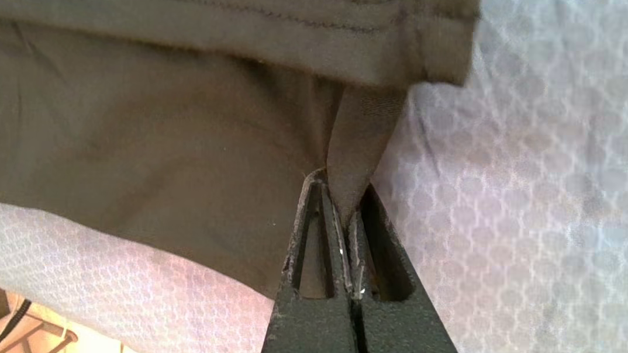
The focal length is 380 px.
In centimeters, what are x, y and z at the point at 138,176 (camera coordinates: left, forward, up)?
(6.9, 14.7, 0.0)

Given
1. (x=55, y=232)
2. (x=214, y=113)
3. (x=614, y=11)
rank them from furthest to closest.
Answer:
(x=55, y=232) → (x=214, y=113) → (x=614, y=11)

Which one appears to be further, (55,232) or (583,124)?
(55,232)

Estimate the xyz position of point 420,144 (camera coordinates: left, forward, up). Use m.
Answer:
(-0.033, 0.120, 0.010)

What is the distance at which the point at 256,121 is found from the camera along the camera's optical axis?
12.3 centimetres

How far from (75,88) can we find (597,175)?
0.175 metres

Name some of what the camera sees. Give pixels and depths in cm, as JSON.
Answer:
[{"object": "garment", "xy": [361, 142], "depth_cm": 10.7}]

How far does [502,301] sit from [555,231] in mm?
31

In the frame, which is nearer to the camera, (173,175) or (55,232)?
(173,175)

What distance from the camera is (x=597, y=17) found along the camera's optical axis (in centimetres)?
9.3

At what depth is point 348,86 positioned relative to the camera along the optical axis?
0.351 ft

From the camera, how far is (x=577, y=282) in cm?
11.7

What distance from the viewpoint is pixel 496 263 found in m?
0.125

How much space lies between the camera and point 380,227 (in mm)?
102

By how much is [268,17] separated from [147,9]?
1.56 inches

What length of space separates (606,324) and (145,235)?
0.552 feet

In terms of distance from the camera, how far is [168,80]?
12.6 cm

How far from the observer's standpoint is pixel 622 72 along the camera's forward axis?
3.72 inches
